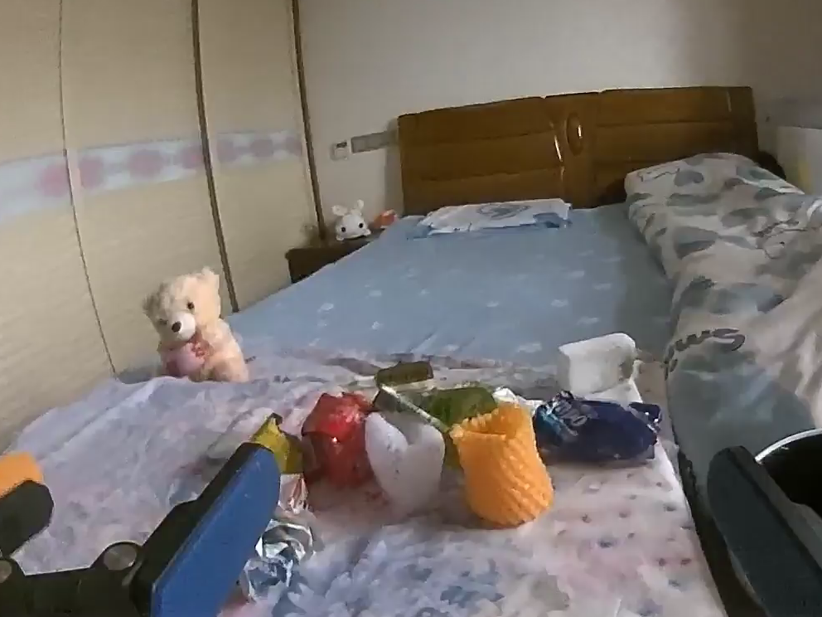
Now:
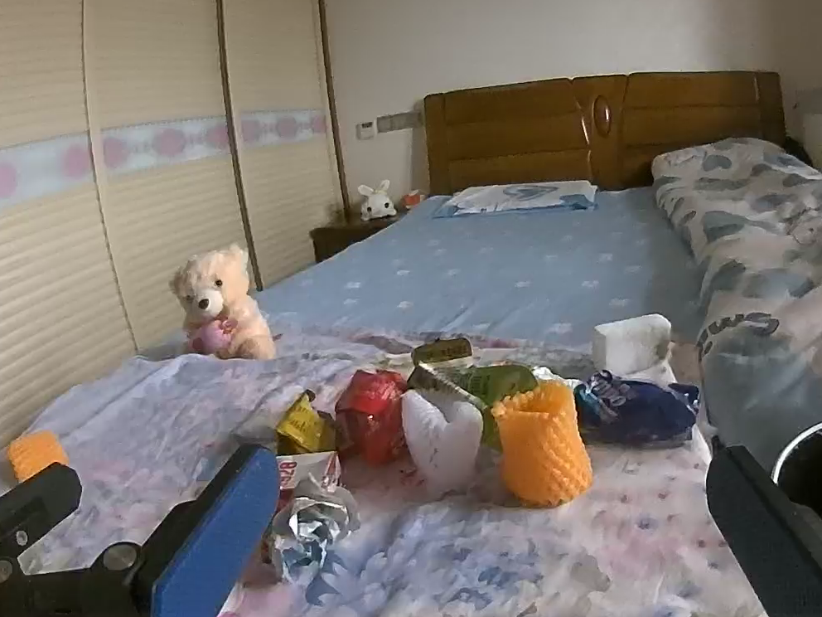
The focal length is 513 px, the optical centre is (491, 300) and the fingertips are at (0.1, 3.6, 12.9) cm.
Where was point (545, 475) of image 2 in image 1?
[505, 496]
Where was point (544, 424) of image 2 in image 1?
[502, 445]
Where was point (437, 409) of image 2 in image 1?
[400, 431]
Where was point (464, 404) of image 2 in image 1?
[426, 426]
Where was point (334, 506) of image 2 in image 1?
[298, 527]
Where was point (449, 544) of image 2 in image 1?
[412, 564]
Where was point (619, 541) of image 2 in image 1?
[579, 560]
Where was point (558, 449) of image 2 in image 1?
[517, 471]
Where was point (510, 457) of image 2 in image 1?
[471, 478]
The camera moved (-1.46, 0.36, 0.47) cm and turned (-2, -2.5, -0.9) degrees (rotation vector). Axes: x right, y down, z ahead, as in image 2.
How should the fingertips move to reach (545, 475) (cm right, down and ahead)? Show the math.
Same point in image 1: (505, 496)
Lens distortion: too large to triangulate
Depth by eye ≈ 32.7 cm
Right of the camera ≈ 3.6 cm
Down from the camera ≈ 11.7 cm
From the fingertips = (right, down, depth) − fingertips = (3.6, 11.7, 32.7) − (0.1, 3.6, 12.9) = (3.5, 8.1, 19.8) cm
Between the fingers? no
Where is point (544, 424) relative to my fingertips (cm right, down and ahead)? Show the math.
Same point in image 1: (502, 445)
Lens distortion: too large to triangulate
Depth by eye ≈ 31.9 cm
Right of the camera ≈ 3.4 cm
Down from the camera ≈ 7.9 cm
From the fingertips = (right, down, depth) − fingertips = (3.4, 7.9, 31.9) − (0.1, 3.6, 12.9) = (3.3, 4.3, 19.0) cm
Between the fingers? no
